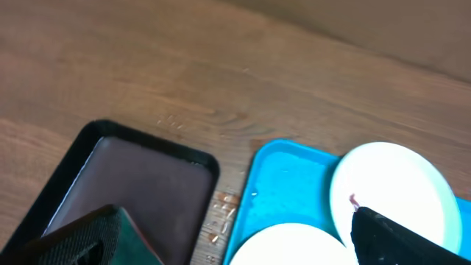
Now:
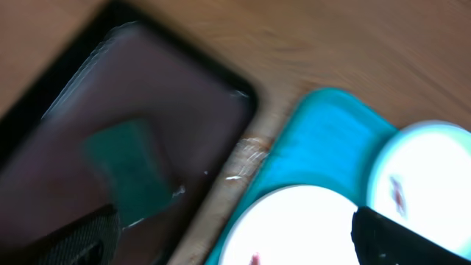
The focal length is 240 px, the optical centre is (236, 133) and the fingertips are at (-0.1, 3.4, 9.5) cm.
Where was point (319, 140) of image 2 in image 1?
[277, 184]
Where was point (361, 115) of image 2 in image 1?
[306, 154]
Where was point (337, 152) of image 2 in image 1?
[295, 190]
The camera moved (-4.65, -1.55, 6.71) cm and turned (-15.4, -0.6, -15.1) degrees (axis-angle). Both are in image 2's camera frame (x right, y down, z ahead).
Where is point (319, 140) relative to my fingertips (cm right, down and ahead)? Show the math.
Match in image 1: (277, 184)
Lens distortion: small
Without the rotation = (277, 184) rotated by (15.4, 0.6, 15.1) degrees = (272, 128)
Parallax in x = 272 - 319 = -47 px
Pixels from centre = 272 - 236 = 36 px
Depth = (focal length * move right - pixels from centre * move ahead) / parallax = (240 * (-4.65) - 36 * 6.71) / (-47) = (-1116 - 241.56) / (-47) = -1357.56 / (-47) = 28.9 cm
Right of the camera = (x - centre x) * depth / focal length = (319 - 236) * 28.9 / 240 = 10.0 cm
Down from the camera = (y - centre y) * depth / focal length = (140 - 133) * 28.9 / 240 = 0.8 cm
From the fingertips = (right, down, depth) - fingertips = (10.0, 0.8, 28.9) - (-0.1, 3.4, 9.5) = (10.1, -2.6, 19.4) cm
Between the fingers? no
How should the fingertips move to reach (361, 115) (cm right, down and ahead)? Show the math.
Match in image 1: (306, 154)
Lens distortion: small
Without the rotation = (306, 154) rotated by (15.4, 0.6, 15.1) degrees = (309, 108)
Parallax in x = 309 - 361 = -52 px
Pixels from centre = 309 - 236 = 73 px
Depth = (focal length * move right - pixels from centre * move ahead) / parallax = (240 * (-4.65) - 73 * 6.71) / (-52) = (-1116 - 489.83) / (-52) = -1605.83 / (-52) = 30.9 cm
Right of the camera ~ 16.3 cm
Down from the camera ~ -2.3 cm
From the fingertips = (right, down, depth) - fingertips = (16.3, -2.3, 30.9) - (-0.1, 3.4, 9.5) = (16.4, -5.7, 21.4) cm
Between the fingers? no
